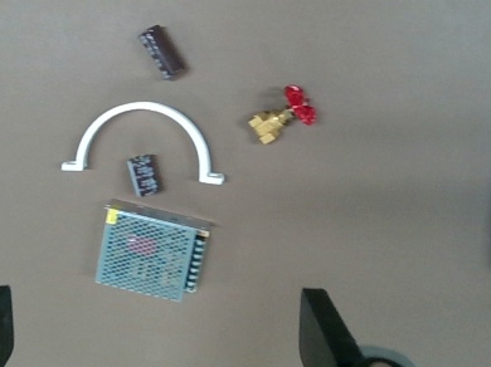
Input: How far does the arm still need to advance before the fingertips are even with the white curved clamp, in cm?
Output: 42.6 cm
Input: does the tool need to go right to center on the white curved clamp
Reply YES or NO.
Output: YES
